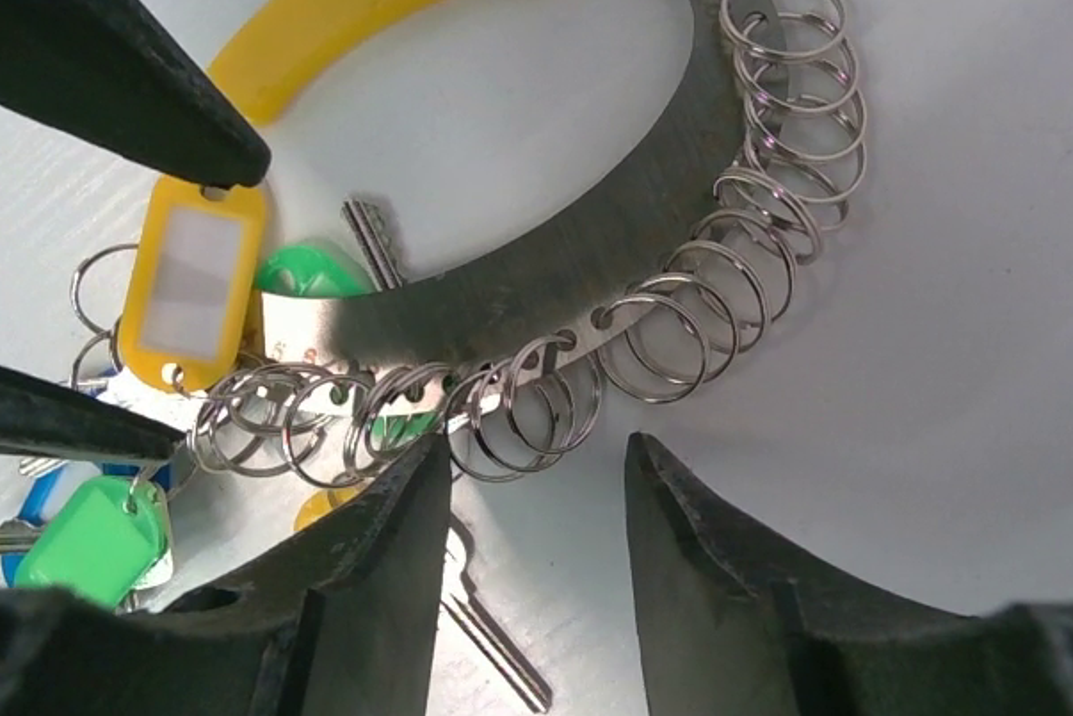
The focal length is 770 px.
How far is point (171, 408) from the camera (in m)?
0.16
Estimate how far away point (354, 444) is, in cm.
15.8
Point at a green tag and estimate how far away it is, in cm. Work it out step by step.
Pixel: (102, 545)
Edge pixels: (59, 513), (137, 577)
Apparent size = √((137 - 59)² + (577 - 513)²) = 101 px
Real size ≈ 2.1 cm
Distance = focal length · real size / apparent size = 770 · 2.1 / 101 = 16.0 cm
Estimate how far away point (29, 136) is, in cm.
17.1
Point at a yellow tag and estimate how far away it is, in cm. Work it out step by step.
Pixel: (201, 234)
Edge pixels: (133, 273), (249, 298)
Apparent size = √((249 - 133)² + (298 - 273)²) = 119 px
Real size ≈ 2.2 cm
Distance = focal length · real size / apparent size = 770 · 2.2 / 119 = 14.2 cm
